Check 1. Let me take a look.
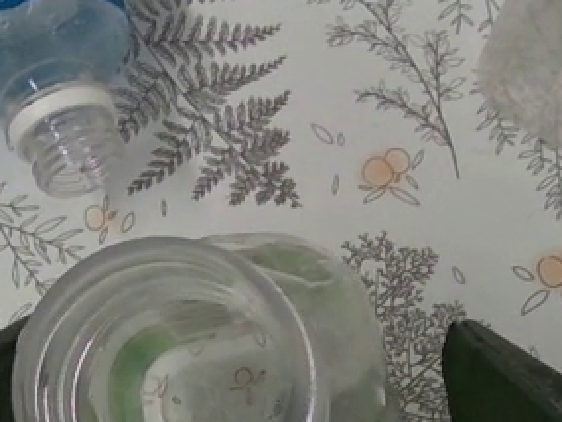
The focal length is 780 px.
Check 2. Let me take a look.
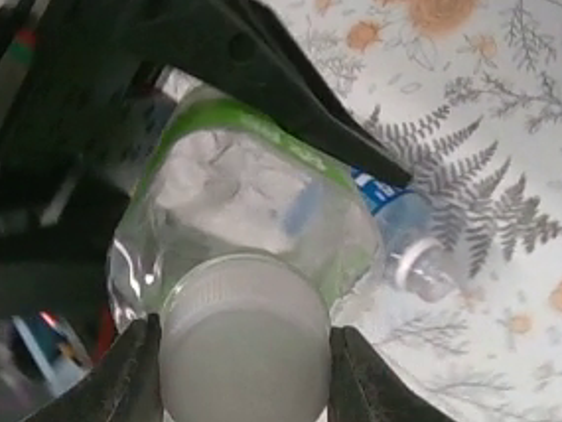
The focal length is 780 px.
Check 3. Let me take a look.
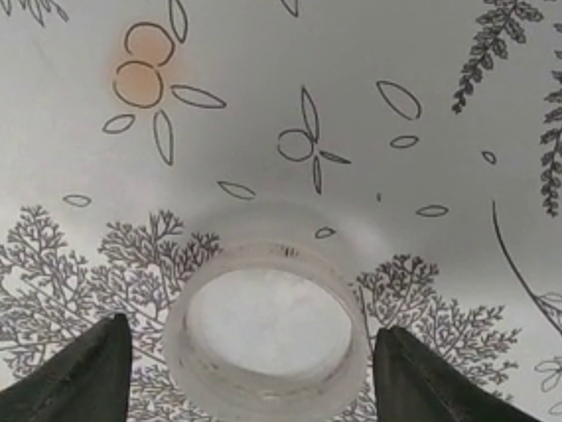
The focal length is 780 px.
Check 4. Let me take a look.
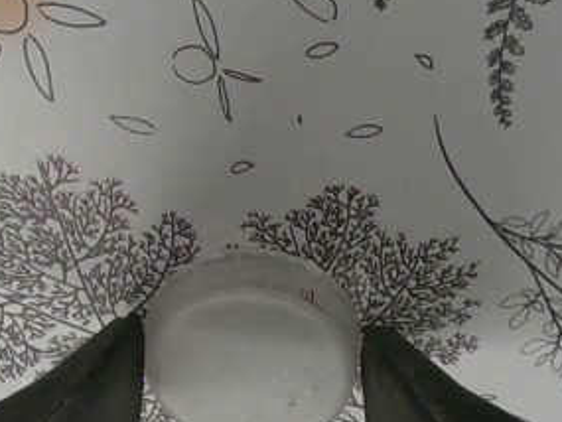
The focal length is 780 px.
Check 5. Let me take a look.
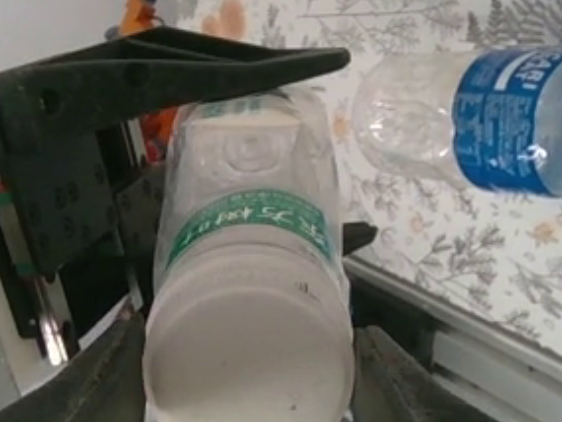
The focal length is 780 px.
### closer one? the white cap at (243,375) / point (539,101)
white cap at (243,375)

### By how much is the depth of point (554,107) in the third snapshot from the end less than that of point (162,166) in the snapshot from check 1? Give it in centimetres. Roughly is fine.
11

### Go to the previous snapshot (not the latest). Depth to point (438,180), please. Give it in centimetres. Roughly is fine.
13

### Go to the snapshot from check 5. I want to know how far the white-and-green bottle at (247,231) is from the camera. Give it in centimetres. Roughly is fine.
16

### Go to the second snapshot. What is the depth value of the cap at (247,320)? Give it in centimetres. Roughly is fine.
13

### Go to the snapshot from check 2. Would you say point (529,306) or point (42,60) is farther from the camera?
point (529,306)

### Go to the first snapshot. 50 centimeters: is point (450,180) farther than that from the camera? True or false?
false

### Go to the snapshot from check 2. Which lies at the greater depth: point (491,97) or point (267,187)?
point (491,97)

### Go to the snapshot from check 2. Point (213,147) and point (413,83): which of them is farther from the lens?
point (413,83)

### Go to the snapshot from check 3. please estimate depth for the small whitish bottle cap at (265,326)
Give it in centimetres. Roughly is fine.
17

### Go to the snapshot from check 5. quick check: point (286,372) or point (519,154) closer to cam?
point (286,372)

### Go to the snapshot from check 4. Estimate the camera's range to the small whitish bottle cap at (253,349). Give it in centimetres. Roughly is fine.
14

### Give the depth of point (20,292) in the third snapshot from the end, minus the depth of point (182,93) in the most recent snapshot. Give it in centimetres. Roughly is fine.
-6

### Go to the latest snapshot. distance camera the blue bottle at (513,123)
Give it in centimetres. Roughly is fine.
33

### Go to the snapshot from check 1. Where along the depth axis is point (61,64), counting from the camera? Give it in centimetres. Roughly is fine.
21

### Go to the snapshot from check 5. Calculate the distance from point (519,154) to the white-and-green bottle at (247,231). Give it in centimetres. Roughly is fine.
21

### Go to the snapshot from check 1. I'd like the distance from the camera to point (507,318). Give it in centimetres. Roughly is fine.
23

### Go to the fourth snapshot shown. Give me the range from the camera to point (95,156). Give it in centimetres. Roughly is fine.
13

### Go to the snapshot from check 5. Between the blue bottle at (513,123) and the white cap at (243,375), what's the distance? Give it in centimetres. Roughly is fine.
22

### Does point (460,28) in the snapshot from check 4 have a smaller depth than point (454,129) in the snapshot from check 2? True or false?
true

